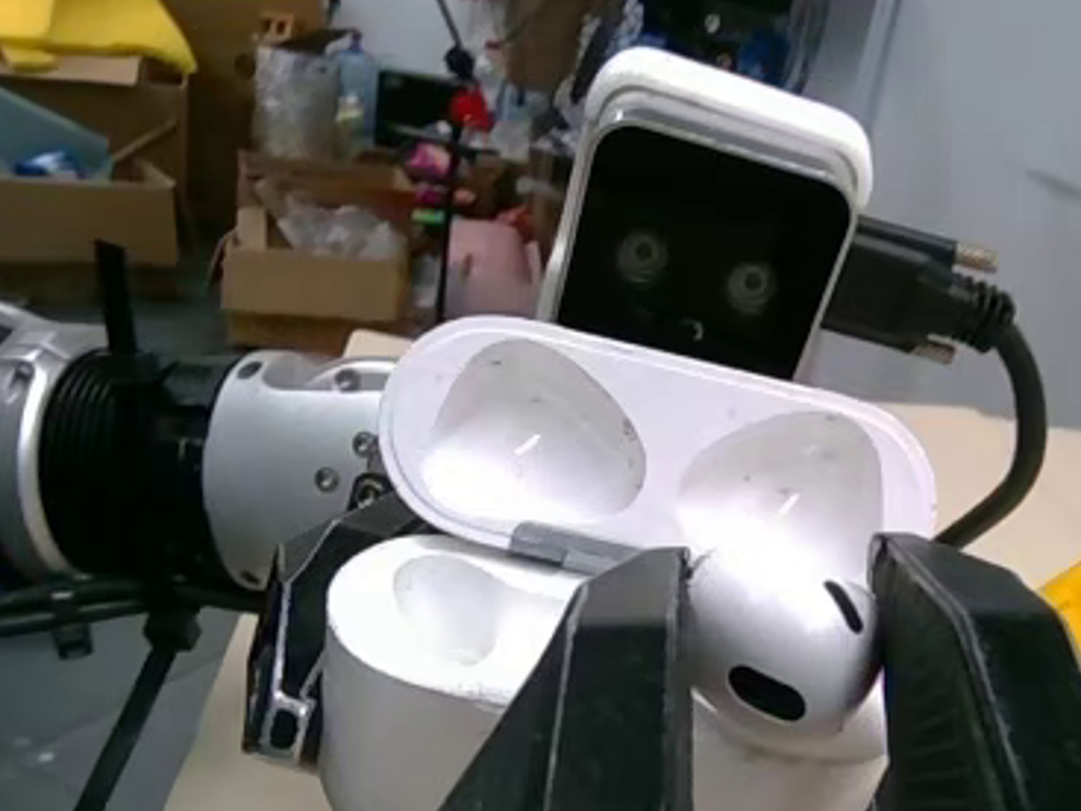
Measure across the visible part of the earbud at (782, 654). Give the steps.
Real size ≈ 1.5 cm
Opposite edges: (782, 559), (782, 733)
Size in pixels = 733 − 559 = 174 px
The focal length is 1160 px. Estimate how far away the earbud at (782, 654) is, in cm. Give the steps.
Depth = focal length × real size / size in pixels = 1160 × 1.5 / 174 = 10.0 cm
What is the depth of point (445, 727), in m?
0.113
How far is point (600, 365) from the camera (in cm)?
13.3
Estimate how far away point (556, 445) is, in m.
0.131
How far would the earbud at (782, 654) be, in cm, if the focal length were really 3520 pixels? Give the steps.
Depth = focal length × real size / size in pixels = 3520 × 1.5 / 174 = 30.3 cm
